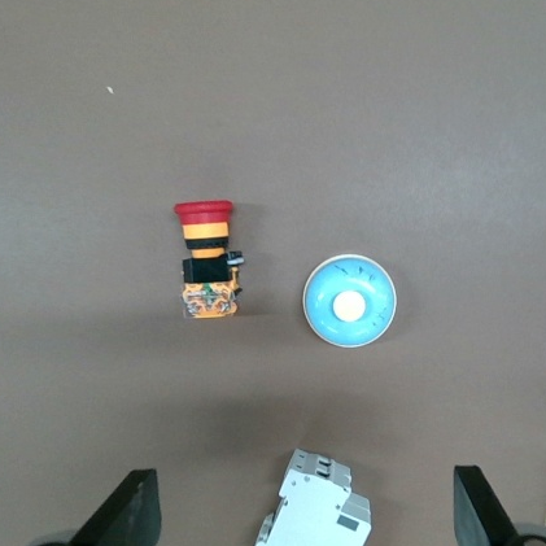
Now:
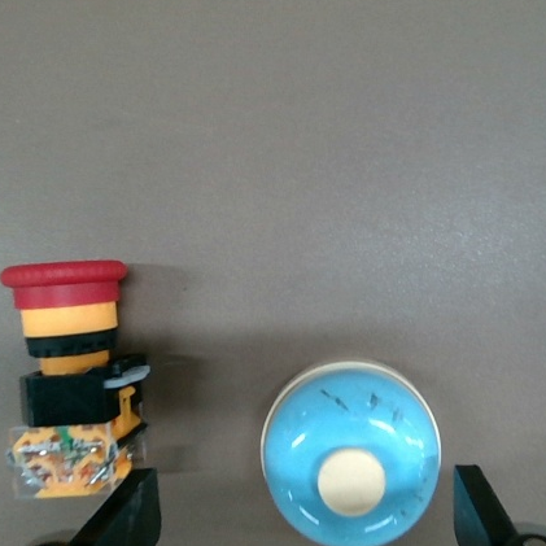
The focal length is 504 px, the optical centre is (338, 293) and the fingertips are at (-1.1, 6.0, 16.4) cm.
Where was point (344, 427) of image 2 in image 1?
[346, 282]
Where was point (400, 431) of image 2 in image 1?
[373, 284]
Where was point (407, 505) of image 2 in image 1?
[376, 319]
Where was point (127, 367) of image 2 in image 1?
[234, 256]
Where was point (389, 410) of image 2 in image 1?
[368, 274]
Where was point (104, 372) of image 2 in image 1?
[225, 257]
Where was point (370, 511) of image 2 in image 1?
[357, 319]
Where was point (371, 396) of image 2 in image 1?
[359, 268]
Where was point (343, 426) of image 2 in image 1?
[346, 281]
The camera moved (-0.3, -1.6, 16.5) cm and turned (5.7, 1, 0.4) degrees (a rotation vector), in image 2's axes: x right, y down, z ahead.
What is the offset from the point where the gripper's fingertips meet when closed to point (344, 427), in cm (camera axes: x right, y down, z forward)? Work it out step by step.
In image 1: (346, 282)
Lens distortion: small
With the camera's turn undone = (346, 282) rotated by (-5.7, -1, -0.4) degrees = (337, 332)
Parallax in y = 332 - 427 = -95 px
Pixels from centre = 332 - 293 = 39 px
Depth = (focal length × move down - pixels from centre × move ahead) / parallax = (504 × (-1.6) - 39 × 16.5) / (-95) = (-806.4 - 643.5) / (-95) = -1449.9 / (-95) = 15.3 cm
Right of the camera = (x - centre x) × depth / focal length = (344 - 338) × 15.3 / 504 = 0.2 cm
Down from the camera = (y - centre y) × depth / focal length = (427 - 293) × 15.3 / 504 = 4.1 cm
From the fingertips = (right, down, depth) - fingertips = (0.2, 4.1, 15.3) - (-1.1, 6.0, 16.4) = (1.3, -1.9, -1.1) cm
Between the fingers? no
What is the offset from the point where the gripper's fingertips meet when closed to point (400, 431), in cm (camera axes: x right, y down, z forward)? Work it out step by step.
In image 1: (373, 284)
Lens distortion: small
With the camera's turn undone = (373, 284) rotated by (-5.7, -1, -0.4) degrees = (364, 334)
Parallax in y = 334 - 431 = -97 px
Pixels from centre = 334 - 293 = 41 px
Depth = (focal length × move down - pixels from centre × move ahead) / parallax = (504 × (-1.6) - 41 × 16.5) / (-97) = (-806.4 - 676.5) / (-97) = -1482.9 / (-97) = 15.3 cm
Right of the camera = (x - centre x) × depth / focal length = (400 - 338) × 15.3 / 504 = 1.9 cm
Down from the camera = (y - centre y) × depth / focal length = (431 - 293) × 15.3 / 504 = 4.2 cm
From the fingertips = (right, down, depth) - fingertips = (1.9, 4.2, 15.3) - (-1.1, 6.0, 16.4) = (3.0, -1.8, -1.1) cm
Between the fingers? no
